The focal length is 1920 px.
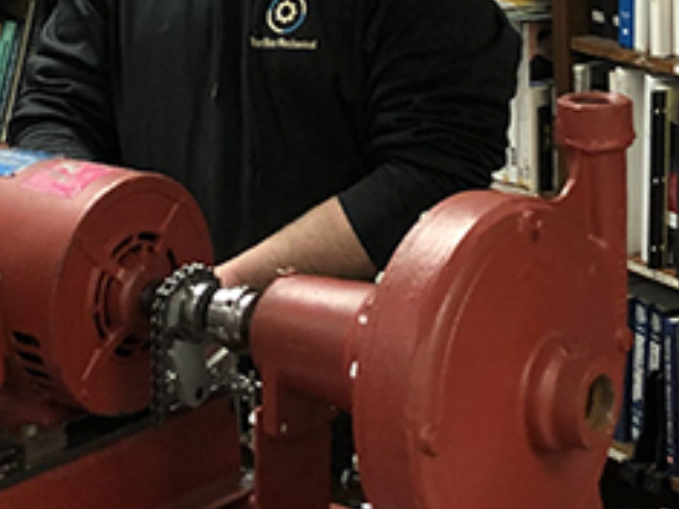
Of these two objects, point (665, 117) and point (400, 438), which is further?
point (665, 117)

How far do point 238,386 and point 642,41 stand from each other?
1.89 meters

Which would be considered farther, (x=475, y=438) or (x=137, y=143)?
(x=137, y=143)

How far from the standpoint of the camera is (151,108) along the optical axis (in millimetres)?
2275

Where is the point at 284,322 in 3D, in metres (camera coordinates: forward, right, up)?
(1.41, -0.04, -0.05)

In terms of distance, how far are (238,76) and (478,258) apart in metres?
1.04

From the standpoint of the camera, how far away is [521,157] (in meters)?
3.73

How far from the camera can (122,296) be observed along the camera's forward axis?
1528 millimetres

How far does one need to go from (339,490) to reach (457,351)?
60cm

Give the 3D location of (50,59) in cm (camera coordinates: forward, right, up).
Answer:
(230, -35, 23)

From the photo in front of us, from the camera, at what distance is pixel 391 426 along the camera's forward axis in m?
1.25

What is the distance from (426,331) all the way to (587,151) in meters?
0.21

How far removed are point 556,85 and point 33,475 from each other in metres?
2.19

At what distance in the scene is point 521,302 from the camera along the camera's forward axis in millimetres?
1294

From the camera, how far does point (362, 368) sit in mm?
1277

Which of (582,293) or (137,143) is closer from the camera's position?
(582,293)

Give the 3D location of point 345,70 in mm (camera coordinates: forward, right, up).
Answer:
(2201, 7, 211)

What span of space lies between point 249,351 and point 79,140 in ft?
2.78

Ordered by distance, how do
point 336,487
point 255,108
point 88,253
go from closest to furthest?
point 88,253 → point 336,487 → point 255,108

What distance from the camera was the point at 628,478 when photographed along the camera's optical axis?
11.4ft

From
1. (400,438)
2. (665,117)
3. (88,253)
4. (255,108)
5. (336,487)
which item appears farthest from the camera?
(665,117)

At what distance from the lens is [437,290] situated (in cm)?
124

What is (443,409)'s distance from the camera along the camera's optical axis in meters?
1.24
